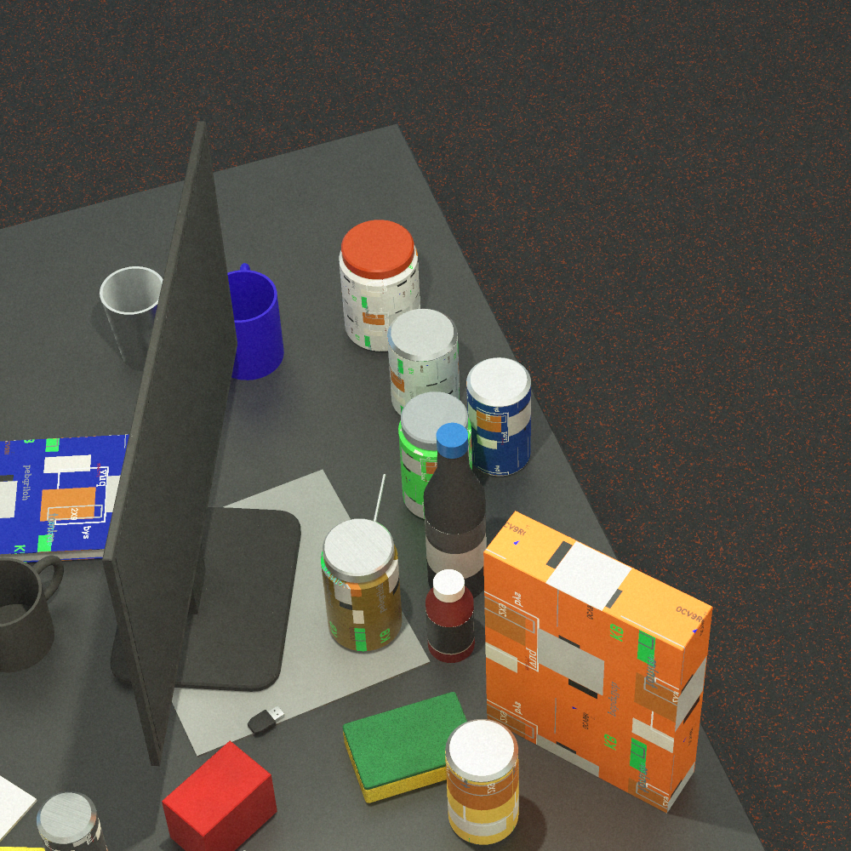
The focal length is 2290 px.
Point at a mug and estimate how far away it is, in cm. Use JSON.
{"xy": [255, 324], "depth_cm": 244.5}
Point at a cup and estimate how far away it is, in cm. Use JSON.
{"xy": [132, 311], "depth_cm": 251.9}
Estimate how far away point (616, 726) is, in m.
2.09
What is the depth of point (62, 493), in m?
2.39
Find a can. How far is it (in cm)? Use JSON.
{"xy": [422, 356], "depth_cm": 237.7}
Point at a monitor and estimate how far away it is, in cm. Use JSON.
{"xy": [174, 493], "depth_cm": 209.1}
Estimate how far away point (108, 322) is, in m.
2.57
